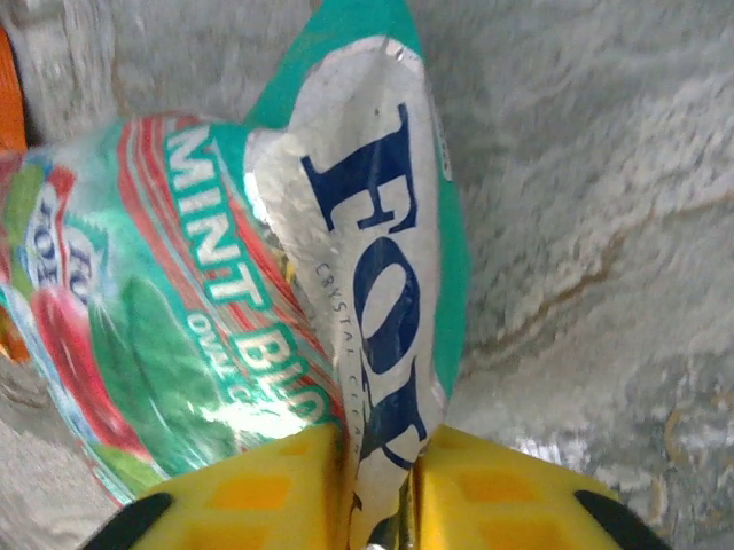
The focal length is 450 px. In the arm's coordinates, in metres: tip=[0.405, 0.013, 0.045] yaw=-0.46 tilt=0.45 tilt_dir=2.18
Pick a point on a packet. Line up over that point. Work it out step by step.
Packet: pixel (223, 287)
Going straight down, the gripper lands at: (373, 444)
Offset right in the picture ~ -0.025 m
Offset up in the picture ~ 0.035 m
Picture right, in the arm's axes = (cos(yaw), sin(yaw)) = (cos(-0.46), sin(-0.46)) = (0.896, -0.444)
Picture up, in the arm's axes = (-sin(yaw), cos(yaw)) = (0.444, 0.896)
Move = offset right * picture right + offset up * picture up = -0.025 * (0.896, -0.444) + 0.035 * (0.444, 0.896) = (-0.007, 0.042) m
Goal = tip + move = (0.405, 0.013) + (-0.007, 0.042) = (0.398, 0.055) m
Distance to move = sqrt((-0.007)**2 + 0.042**2) = 0.043 m
Lined up before the move (within 0.02 m)? 0.043 >= 0.02, so no
